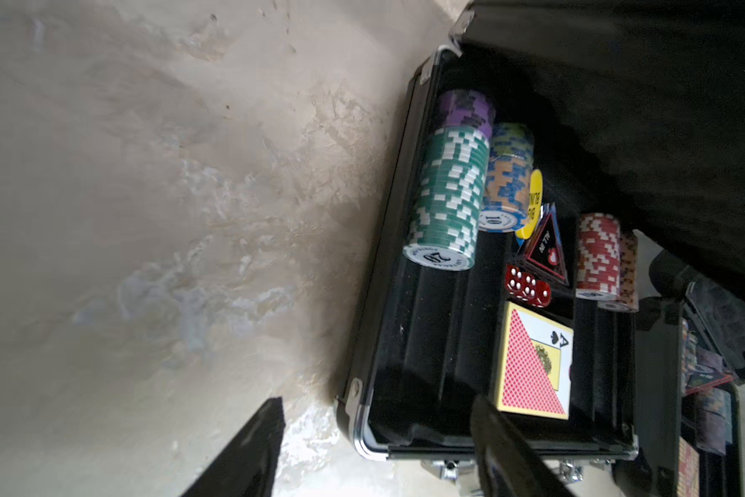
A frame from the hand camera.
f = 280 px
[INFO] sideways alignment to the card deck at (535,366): 0.11 m to the right
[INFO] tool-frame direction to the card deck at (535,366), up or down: down
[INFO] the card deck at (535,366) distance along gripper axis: 0.08 m
